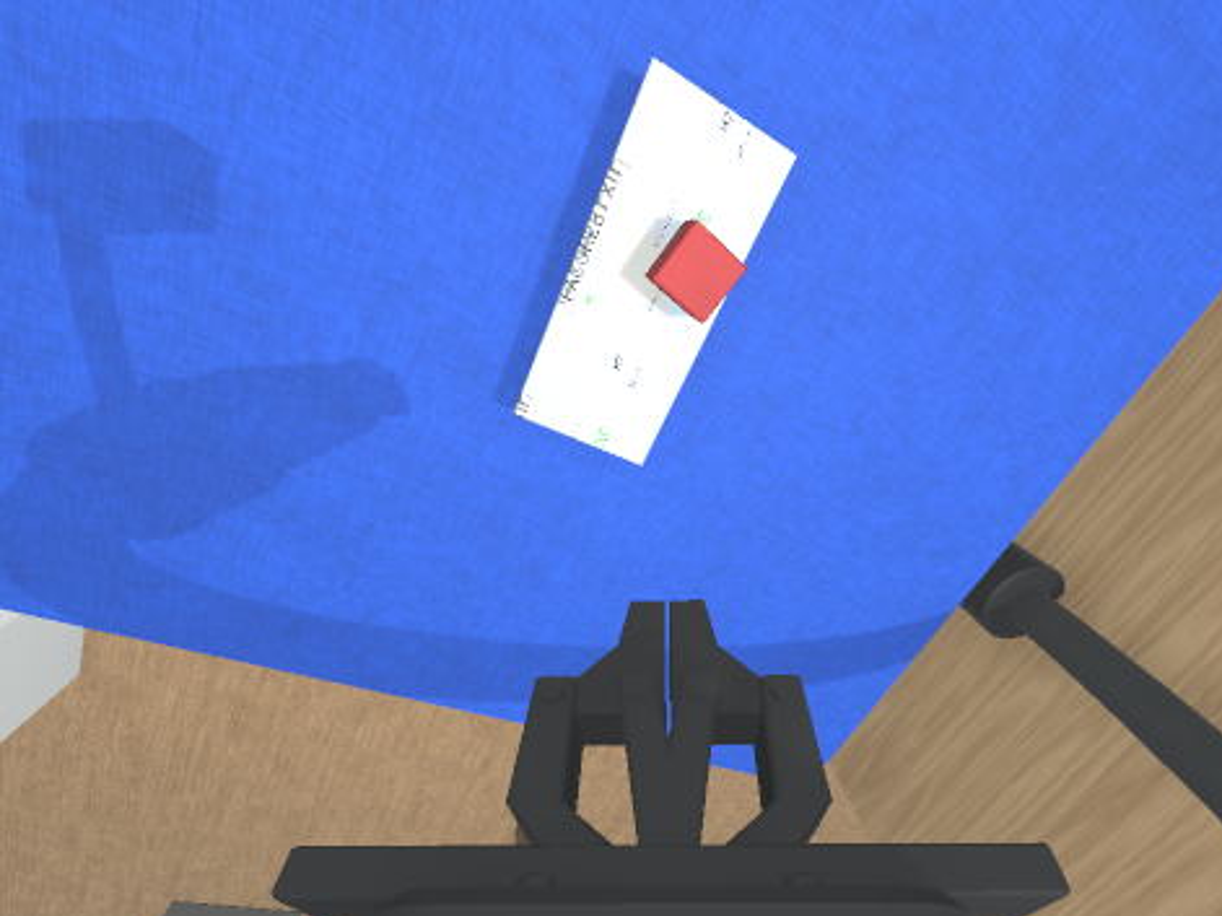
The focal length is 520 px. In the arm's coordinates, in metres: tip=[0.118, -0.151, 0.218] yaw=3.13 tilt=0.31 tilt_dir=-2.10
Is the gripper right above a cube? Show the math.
Cube: at (696, 271)
Spot straight below the gripper: (605, 370)
Error right in the picture ≈ 0.052 m
Error up in the picture ≈ 0.061 m
Picture right, in the arm's axes = (cos(yaw), sin(yaw)) = (cos(3.13), sin(3.13)) = (-1.000, 0.012)
Picture up, in the arm's axes = (-sin(yaw), cos(yaw)) = (-0.012, -1.000)
Move = error right × picture right + error up × picture up = 0.052 × (-1.000, 0.012) + 0.061 × (-0.012, -1.000) = (-0.053, -0.060) m
New position = tip + move = (0.118, -0.151) + (-0.053, -0.060) = (0.065, -0.211) m
Length of the move = √((-0.053)² + (-0.060)²) = 0.080 m
Lined up (within 0.02 m)? 0.080 ≥ 0.02, so no
